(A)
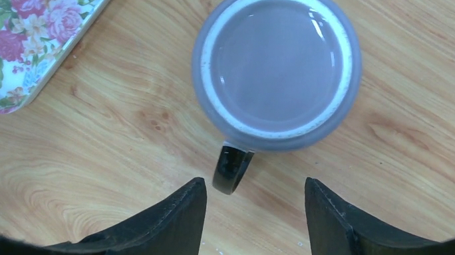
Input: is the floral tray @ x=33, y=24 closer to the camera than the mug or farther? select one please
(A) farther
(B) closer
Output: A
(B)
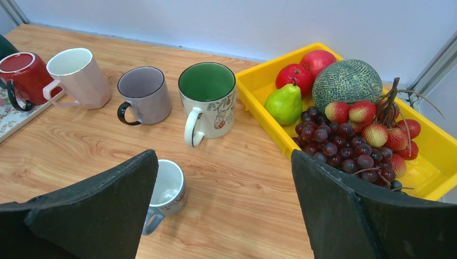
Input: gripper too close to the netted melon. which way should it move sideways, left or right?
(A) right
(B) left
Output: B
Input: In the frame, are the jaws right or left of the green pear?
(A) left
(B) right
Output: A
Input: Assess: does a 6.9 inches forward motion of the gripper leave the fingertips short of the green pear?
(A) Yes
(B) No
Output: A
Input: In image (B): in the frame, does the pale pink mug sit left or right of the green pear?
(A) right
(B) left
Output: B
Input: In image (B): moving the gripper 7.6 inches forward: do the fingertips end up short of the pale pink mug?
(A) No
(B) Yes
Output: B
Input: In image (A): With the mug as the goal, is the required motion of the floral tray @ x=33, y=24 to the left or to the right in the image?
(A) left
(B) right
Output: B
